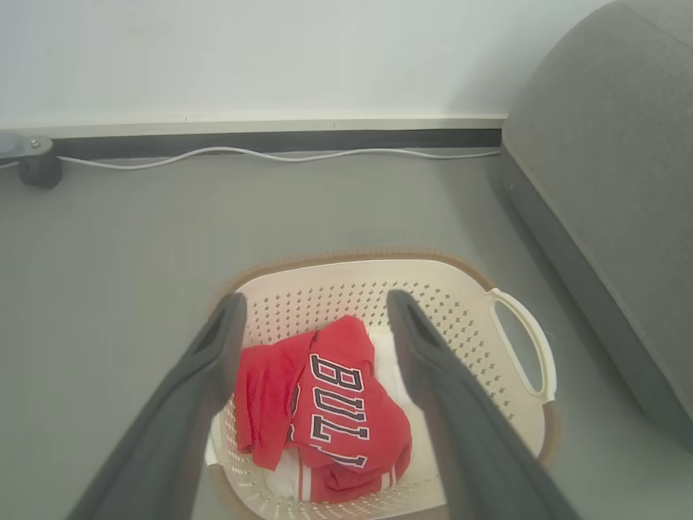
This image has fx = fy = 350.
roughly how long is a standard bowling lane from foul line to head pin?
It's 60 feet, or about 18.3 metres.
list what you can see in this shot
A cream laundry basket with red and white clothing in it, two gripper fingers, a large grey padded-looking object, a white cable, a grey floor and a pale wall.
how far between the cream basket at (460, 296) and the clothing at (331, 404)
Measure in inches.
7.5 inches
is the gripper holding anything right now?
I can't tell for sure; the jaws are open with red fabric visible between them, but no clear grip on it.
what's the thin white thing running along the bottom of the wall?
It looks like a white cable lying along the floor by the wall.
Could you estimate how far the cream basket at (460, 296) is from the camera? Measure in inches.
16.2 inches
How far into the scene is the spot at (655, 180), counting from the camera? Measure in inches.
15.4 inches
